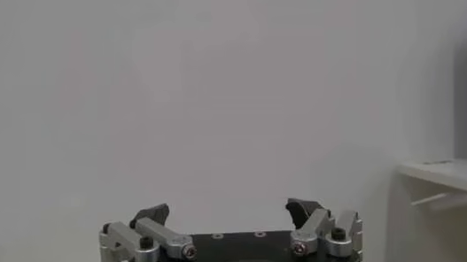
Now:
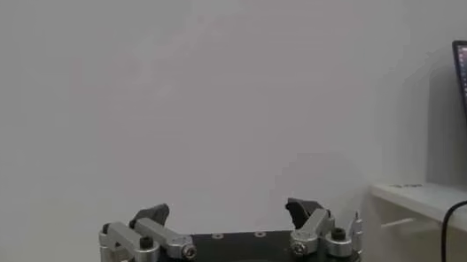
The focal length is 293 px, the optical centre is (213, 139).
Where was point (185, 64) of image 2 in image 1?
[208, 57]
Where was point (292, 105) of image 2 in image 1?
[316, 91]
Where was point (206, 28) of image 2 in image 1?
[226, 21]
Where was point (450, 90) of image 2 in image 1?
out of view
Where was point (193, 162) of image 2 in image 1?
[222, 152]
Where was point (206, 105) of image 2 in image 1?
[231, 96]
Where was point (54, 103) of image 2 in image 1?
[85, 104]
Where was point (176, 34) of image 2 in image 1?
[198, 29]
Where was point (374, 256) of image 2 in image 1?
[406, 234]
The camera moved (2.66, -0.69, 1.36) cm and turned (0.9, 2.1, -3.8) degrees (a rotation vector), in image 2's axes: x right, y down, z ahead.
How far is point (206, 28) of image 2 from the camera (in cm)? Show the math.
Same point in image 1: (226, 21)
Lens distortion: small
Corrected for the turn = (226, 21) rotated by (-0.9, -2.1, 3.8) degrees = (223, 27)
Shift in x = 223 - 206 = 17 px
Pixels from centre = 223 - 213 = 10 px
Depth = (focal length × move right - pixels from centre × move ahead) / shift = (293 × 2.66 - 10 × 1.36) / 17 = (779.38 - 13.6) / 17 = 765.78 / 17 = 45.0 cm
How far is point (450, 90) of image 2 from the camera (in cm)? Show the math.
Same point in image 1: out of view, so can't triangulate
Depth ≈ 49.2 cm
